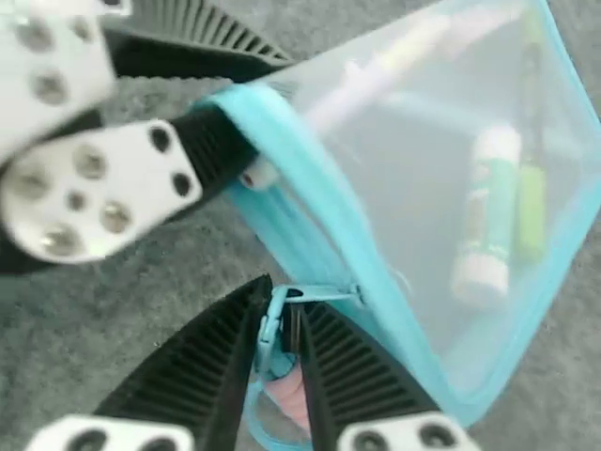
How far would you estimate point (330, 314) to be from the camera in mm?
120

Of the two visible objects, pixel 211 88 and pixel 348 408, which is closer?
pixel 348 408

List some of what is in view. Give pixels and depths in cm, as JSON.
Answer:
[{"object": "glue stick", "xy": [484, 226], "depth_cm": 23.2}]

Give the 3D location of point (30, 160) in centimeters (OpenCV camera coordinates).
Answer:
(-5.2, -1.2, 7.9)

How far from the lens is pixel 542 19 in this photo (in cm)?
25.8

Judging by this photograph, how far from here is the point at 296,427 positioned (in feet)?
0.695

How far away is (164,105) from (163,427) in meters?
0.172

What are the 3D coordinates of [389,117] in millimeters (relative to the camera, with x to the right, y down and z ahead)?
(41, -55, 217)

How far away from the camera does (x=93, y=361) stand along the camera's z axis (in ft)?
0.645

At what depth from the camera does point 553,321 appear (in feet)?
0.799

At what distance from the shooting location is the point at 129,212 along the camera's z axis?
0.096 meters

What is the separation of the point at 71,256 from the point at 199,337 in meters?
0.035

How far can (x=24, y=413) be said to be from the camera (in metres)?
0.190

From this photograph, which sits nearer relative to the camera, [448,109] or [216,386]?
[216,386]

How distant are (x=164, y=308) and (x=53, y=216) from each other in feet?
0.427

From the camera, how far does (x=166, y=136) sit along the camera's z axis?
0.112 m

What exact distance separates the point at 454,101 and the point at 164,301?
186mm

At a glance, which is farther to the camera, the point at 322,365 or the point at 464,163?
the point at 464,163
